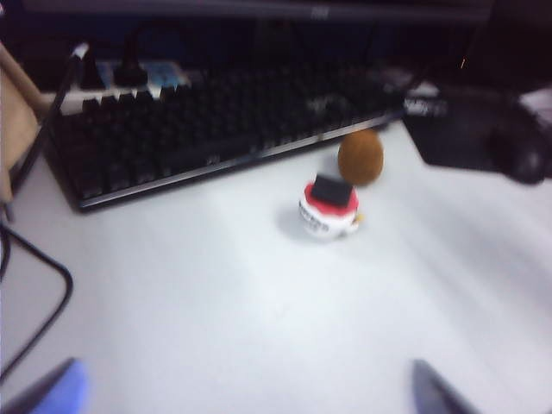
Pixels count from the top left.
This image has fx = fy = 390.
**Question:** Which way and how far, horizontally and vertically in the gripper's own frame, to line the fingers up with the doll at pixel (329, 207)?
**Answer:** right 1.9 inches, down 3.4 inches

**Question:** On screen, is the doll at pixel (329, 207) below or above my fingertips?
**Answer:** above

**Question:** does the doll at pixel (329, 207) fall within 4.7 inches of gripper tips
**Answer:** no

